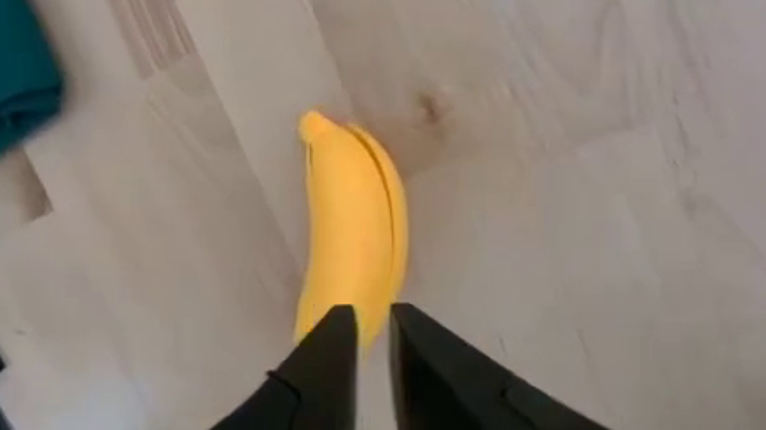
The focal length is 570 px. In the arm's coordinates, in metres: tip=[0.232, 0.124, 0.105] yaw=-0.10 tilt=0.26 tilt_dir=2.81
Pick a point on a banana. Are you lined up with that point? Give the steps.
Banana: pixel (354, 184)
Spot straight below the gripper: (421, 193)
Offset right in the picture: about -0.022 m
Offset up in the picture: about 0.007 m
Picture right, in the arm's axes = (cos(yaw), sin(yaw)) = (cos(-0.10), sin(-0.10)) = (0.995, -0.100)
Picture up, in the arm's axes = (-sin(yaw), cos(yaw)) = (0.100, 0.995)
Move = offset right * picture right + offset up * picture up = -0.022 * (0.995, -0.100) + 0.007 * (0.100, 0.995) = (-0.021, 0.009) m
Goal = tip + move = (0.232, 0.124) + (-0.021, 0.009) = (0.211, 0.133) m
Length of the move = sqrt((-0.021)^2 + 0.009^2) = 0.023 m
Lined up (within 0.02 m)? 0.023 >= 0.02, so no
